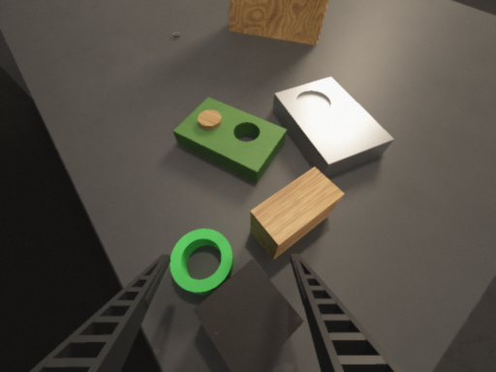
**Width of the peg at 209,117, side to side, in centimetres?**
2.6 cm

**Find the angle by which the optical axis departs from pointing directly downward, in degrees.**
31°

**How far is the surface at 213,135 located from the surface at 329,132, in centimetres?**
12.4 cm

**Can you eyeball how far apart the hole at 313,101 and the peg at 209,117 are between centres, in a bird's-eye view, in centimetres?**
12.3 cm

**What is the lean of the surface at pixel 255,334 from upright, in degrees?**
90°

